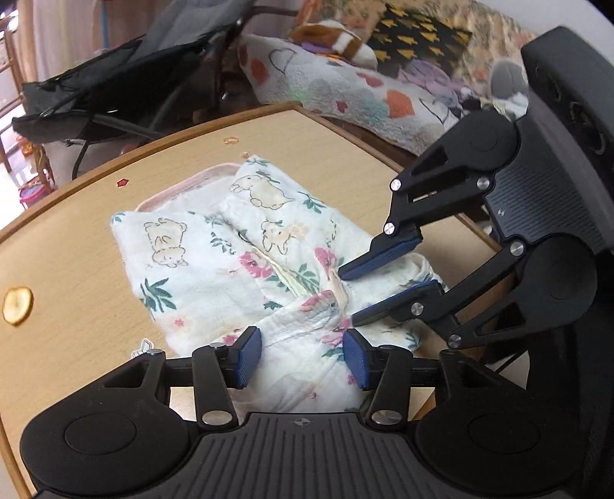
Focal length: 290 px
> How long would a straight line from the patterned blanket at [345, 92] to pixel [394, 93] be?
around 15.6cm
> Given the patterned blanket at [345, 92] and pixel [490, 184], return the one closer to the camera.
pixel [490, 184]
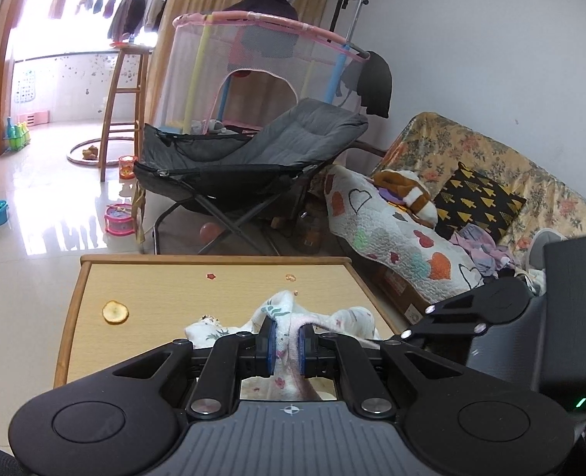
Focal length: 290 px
> How long would a straight line from the round yellowish slice at [116, 312] to the small toy drum at [119, 218] be?
around 103.3cm
> Given the floral cover at [489, 156] and the round yellowish slice at [116, 312], return the one closer to the camera.
the round yellowish slice
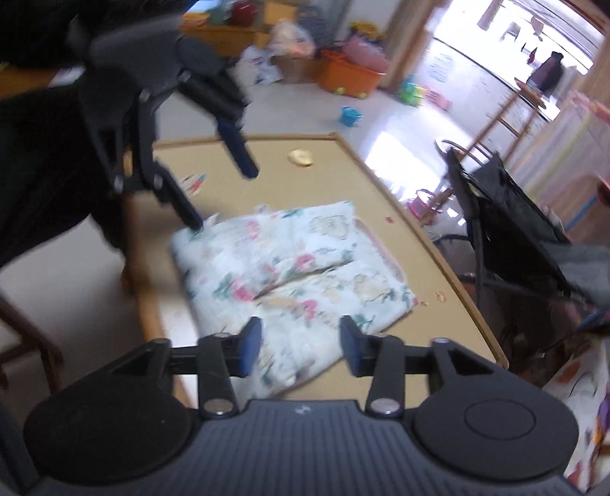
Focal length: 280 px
> How long would a straight line from the small yellowish scrap at [301, 157] to the black folding chair at [504, 215] be?
around 57.6cm
> Given the black folding chair at [504, 215] and the small yellowish scrap at [301, 157], return the one closer to the camera.
the small yellowish scrap
